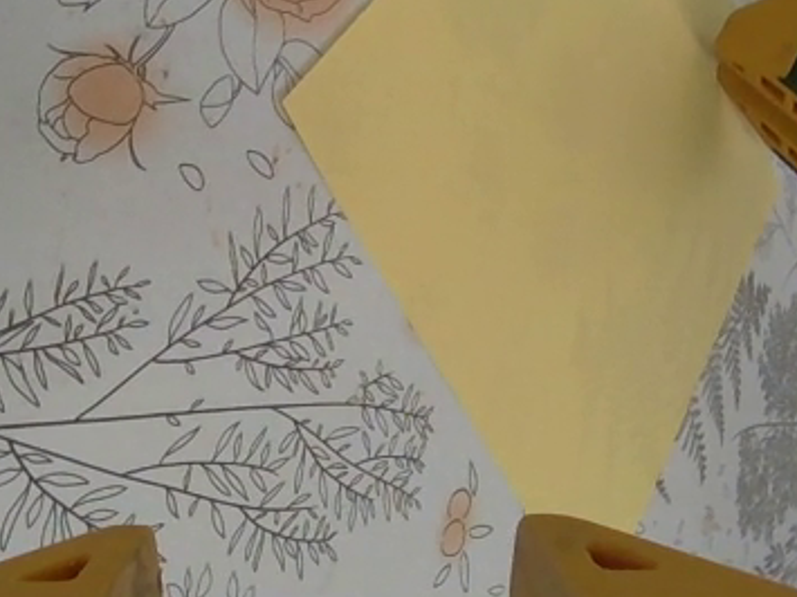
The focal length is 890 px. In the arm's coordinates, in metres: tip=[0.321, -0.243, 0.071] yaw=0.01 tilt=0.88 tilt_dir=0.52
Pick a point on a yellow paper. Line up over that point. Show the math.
Yellow paper: at (530, 144)
Going straight down, the gripper lands at: (49, 449)
Error right in the image ≈ 0.136 m
Error up in the image ≈ 0.050 m
Image right, in the arm's axes = (cos(yaw), sin(yaw)) = (cos(0.01), sin(0.01)) = (1.000, 0.010)
Image up, in the arm's axes = (-sin(yaw), cos(yaw)) = (-0.010, 1.000)
Move = error right × image right + error up × image up = 0.136 × (1.000, 0.010) + 0.050 × (-0.010, 1.000) = (0.136, 0.051) m
New position = tip + move = (0.321, -0.243) + (0.136, 0.051) = (0.457, -0.192) m
Distance to move = √(0.136² + 0.051²) = 0.145 m
Lined up already (within 0.02 m)? 0.145 ≥ 0.02, so no
